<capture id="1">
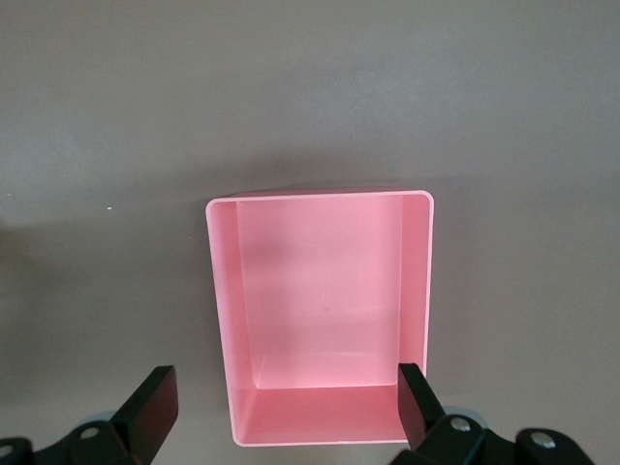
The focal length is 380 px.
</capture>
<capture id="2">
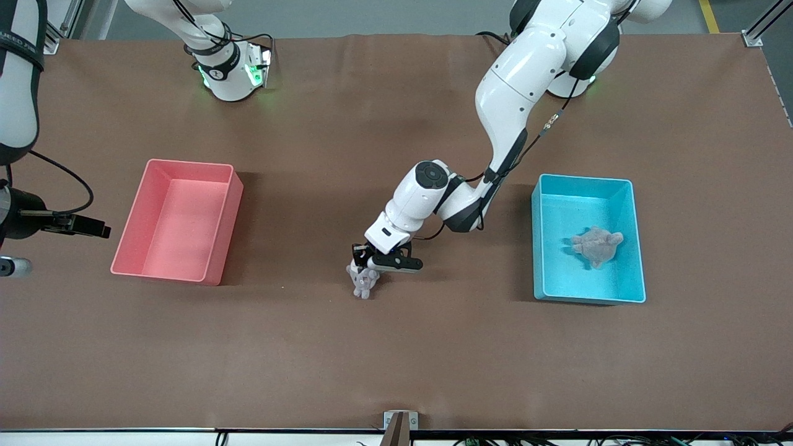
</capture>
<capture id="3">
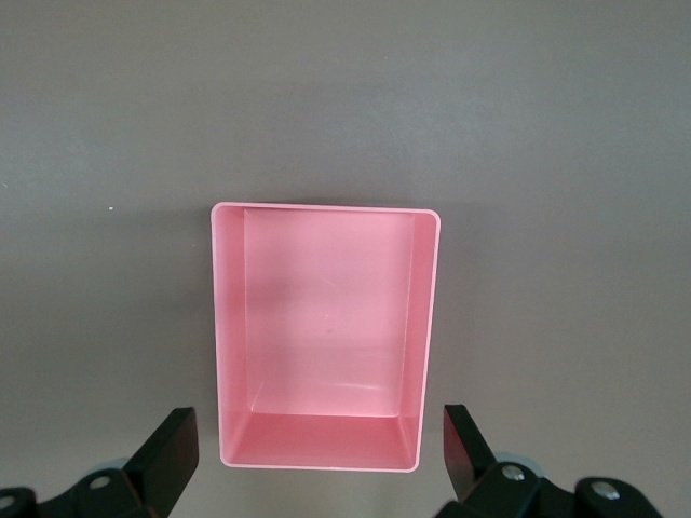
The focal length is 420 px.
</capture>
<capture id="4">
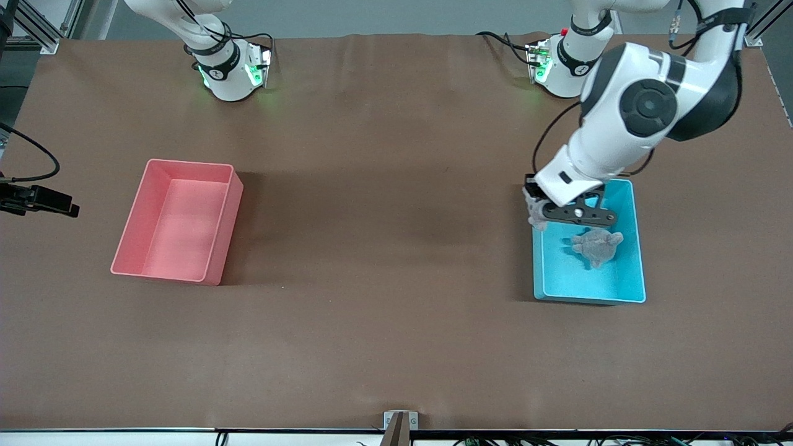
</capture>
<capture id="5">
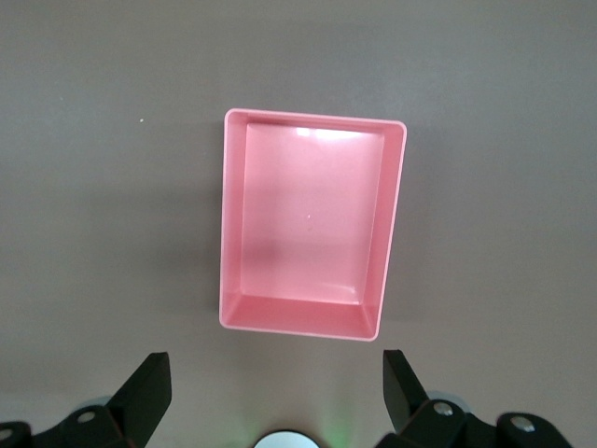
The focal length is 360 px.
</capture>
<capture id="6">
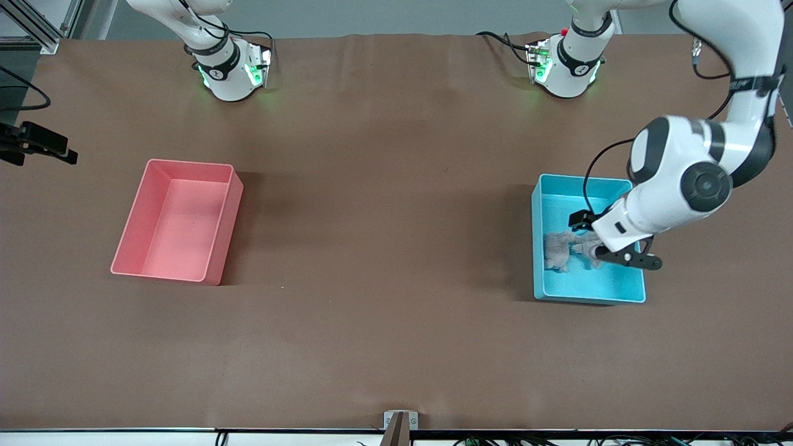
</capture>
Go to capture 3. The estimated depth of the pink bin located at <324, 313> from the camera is 22.3 inches.
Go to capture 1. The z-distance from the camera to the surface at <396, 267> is 20.3 inches.
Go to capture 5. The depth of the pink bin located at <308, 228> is 24.0 inches.
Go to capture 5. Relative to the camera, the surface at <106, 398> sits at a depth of 27.6 inches.
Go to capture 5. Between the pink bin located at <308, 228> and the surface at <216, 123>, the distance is 8.8 inches.
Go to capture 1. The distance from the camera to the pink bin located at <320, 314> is 21.1 inches.
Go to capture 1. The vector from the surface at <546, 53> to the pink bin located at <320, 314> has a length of 17.2 inches.
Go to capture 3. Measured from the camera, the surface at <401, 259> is 21.6 inches away.
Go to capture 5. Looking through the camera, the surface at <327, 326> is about 22.4 inches away.
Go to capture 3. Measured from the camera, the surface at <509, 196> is 20.9 inches away.
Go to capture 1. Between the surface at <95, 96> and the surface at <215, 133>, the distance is 6.1 inches.
